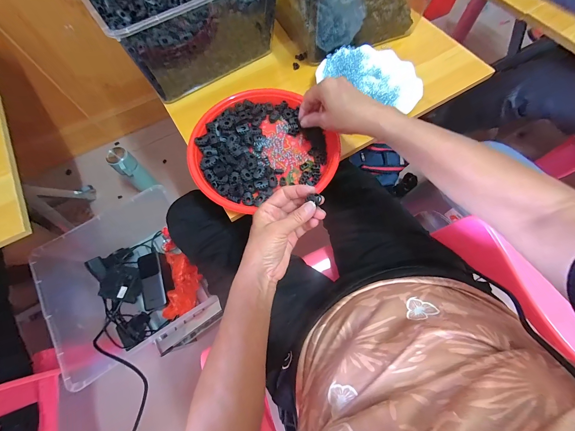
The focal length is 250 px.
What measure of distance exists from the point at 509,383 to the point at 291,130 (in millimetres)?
408

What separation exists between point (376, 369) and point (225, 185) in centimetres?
31.0

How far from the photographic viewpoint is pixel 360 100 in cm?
32.7

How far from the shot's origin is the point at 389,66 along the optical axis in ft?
1.601

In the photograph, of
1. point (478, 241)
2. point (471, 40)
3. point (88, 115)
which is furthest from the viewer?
point (471, 40)

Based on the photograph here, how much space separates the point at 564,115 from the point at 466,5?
93.7 centimetres

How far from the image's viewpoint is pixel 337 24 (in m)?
0.476

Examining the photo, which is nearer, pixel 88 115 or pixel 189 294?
pixel 189 294

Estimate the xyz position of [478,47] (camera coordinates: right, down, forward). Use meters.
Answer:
(0.962, -0.846, 1.267)

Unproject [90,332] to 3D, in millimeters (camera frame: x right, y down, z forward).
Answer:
(-424, 252, 539)

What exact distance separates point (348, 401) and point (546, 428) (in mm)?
153

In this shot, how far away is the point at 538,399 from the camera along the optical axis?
0.183 meters

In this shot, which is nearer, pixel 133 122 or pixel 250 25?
pixel 250 25

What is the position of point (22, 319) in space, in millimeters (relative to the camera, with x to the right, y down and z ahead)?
(-522, 205, 494)

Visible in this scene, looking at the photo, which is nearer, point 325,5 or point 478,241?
point 478,241

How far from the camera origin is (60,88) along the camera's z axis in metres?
0.840

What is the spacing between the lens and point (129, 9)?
0.421 metres

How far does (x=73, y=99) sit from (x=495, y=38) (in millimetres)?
1827

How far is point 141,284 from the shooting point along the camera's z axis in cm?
59.8

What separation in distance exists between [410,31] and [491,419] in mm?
660

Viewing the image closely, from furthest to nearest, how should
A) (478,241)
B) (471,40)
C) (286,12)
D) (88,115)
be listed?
1. (471,40)
2. (88,115)
3. (286,12)
4. (478,241)

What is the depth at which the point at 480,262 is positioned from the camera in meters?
0.395

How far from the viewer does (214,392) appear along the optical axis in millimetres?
259
